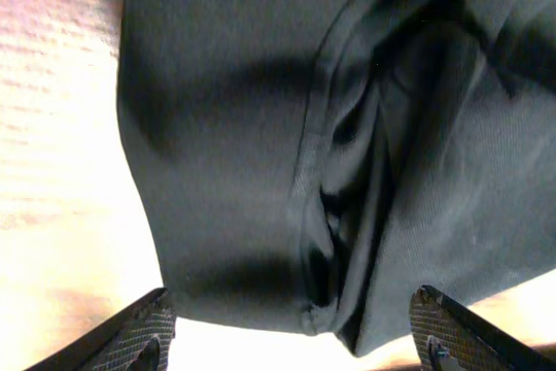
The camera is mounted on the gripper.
### Estimate the sideways and vertical offset of the black fabric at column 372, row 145 from the gripper's line of sight.
right by 3.3 centimeters, up by 2.6 centimeters

